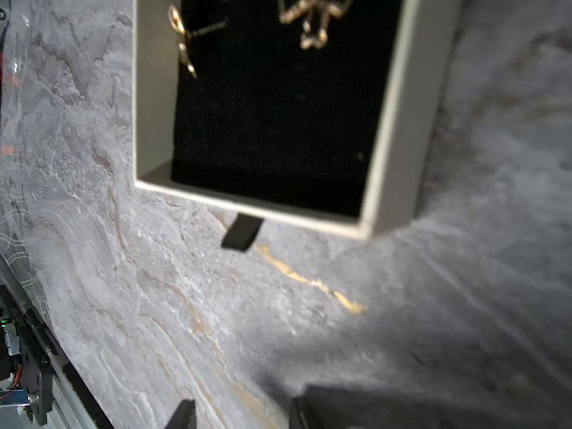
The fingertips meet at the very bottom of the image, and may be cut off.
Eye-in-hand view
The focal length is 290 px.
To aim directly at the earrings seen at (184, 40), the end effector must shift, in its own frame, up.
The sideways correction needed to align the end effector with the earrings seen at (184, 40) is 0.018 m to the left.
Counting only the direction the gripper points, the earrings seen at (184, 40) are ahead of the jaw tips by 0.034 m.
